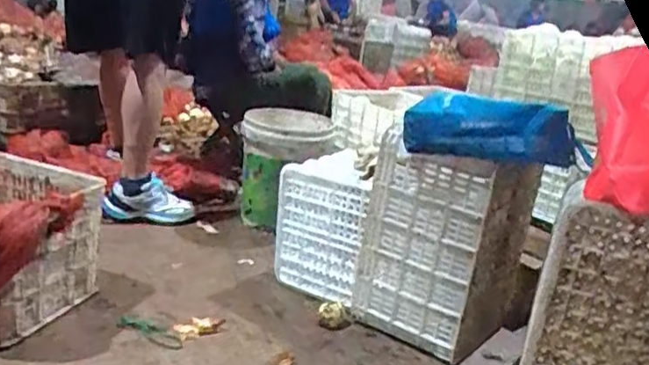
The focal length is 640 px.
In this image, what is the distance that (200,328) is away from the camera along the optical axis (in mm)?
1410

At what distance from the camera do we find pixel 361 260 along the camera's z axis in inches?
58.23

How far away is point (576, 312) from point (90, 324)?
0.98m

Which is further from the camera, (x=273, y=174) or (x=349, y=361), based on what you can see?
(x=273, y=174)

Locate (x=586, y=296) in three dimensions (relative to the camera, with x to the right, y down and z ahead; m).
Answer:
(0.450, 0.197, 1.105)

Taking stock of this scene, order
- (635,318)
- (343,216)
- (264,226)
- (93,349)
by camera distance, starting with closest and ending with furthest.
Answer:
1. (635,318)
2. (93,349)
3. (343,216)
4. (264,226)

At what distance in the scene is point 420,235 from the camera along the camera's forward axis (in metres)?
1.38

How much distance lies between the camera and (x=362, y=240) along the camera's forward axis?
149.2cm

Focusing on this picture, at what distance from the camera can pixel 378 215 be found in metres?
1.43

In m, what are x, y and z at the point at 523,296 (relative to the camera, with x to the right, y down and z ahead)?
(0.493, 0.283, 1.589)

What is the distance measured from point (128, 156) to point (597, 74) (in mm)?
1247

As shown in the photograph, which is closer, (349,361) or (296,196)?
(349,361)

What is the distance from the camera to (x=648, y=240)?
3.441 feet

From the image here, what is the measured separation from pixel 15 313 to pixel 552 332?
1.05 m

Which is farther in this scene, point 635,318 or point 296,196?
point 296,196

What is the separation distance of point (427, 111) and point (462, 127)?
8.5 centimetres

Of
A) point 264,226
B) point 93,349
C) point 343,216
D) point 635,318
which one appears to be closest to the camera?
point 635,318

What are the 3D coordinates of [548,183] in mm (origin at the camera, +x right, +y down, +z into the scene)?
(617, 2, 1768)

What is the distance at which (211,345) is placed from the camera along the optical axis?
1391 mm

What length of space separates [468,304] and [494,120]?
16.19 inches

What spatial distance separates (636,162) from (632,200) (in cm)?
6.6

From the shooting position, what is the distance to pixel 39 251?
1301 millimetres

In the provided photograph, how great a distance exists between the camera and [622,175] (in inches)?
41.58
